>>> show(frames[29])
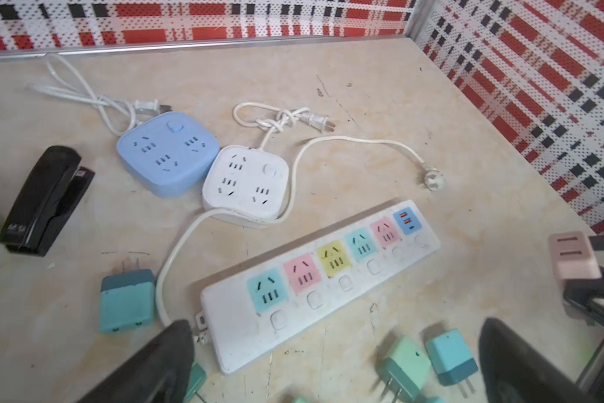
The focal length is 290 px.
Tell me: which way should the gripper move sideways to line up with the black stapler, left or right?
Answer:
left
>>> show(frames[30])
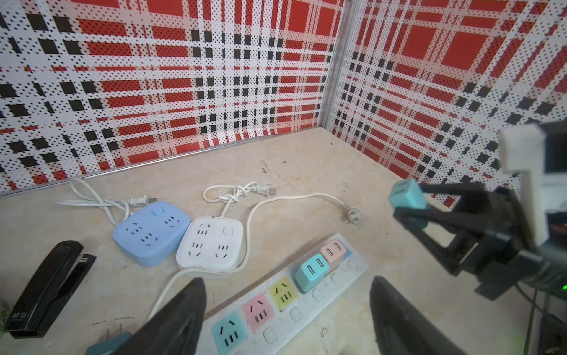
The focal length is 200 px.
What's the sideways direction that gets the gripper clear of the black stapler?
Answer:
right
